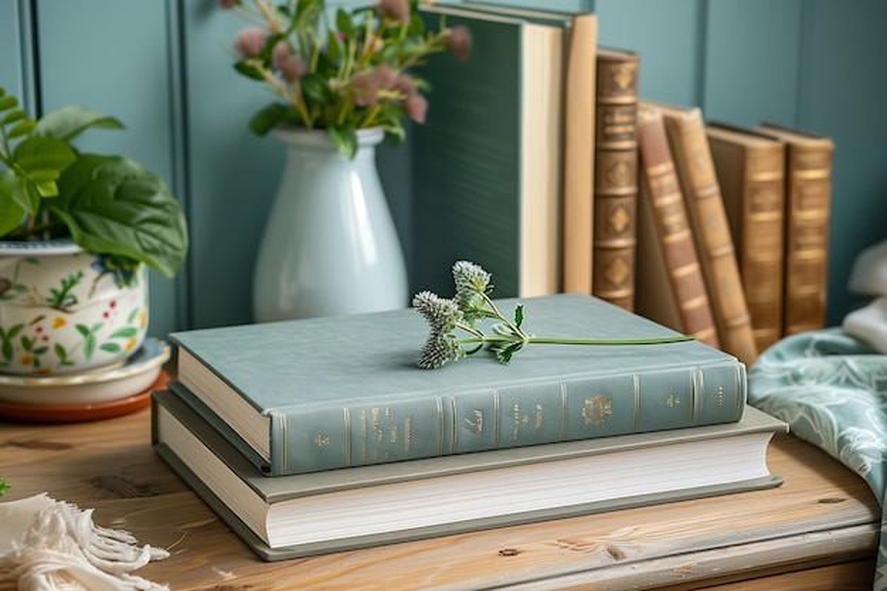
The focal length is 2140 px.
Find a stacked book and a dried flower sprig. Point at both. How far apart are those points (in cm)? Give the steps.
Stacked book: at (449, 427), depth ≈ 90.4 cm
Dried flower sprig: at (481, 309), depth ≈ 94.3 cm
Gap in the image plane ≈ 5.1 cm
Depth gap = 94.3 − 90.4 = 3.9 cm
Total distance = √(gap in the image plane² + depth gap²) = √(5.1² + 3.9²) = 6.4 cm
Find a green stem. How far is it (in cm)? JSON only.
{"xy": [573, 340], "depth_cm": 96.9}
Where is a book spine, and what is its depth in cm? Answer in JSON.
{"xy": [507, 415], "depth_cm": 91.3}
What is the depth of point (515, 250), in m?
1.131
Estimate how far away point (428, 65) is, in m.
1.229
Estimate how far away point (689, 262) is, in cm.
117.0
